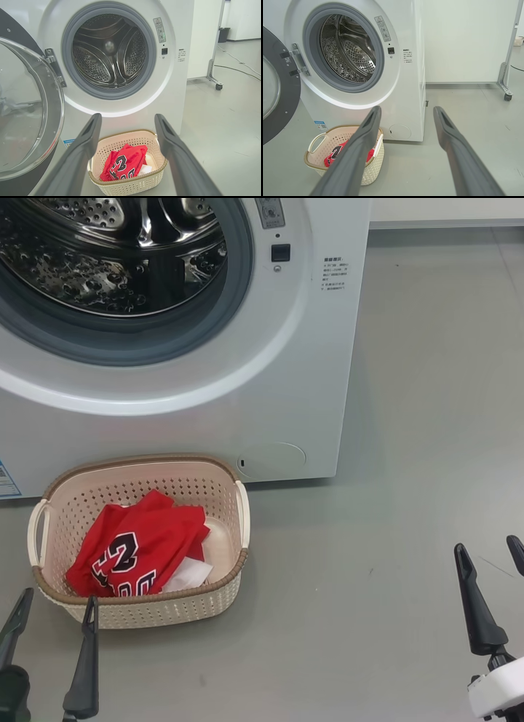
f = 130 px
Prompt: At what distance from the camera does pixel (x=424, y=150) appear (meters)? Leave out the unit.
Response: 0.620

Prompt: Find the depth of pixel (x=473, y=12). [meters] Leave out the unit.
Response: 0.852

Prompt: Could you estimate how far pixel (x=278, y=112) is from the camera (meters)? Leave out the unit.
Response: 0.503

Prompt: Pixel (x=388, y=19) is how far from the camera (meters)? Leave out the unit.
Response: 0.442

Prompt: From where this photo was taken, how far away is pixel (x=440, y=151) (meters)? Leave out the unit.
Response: 0.595

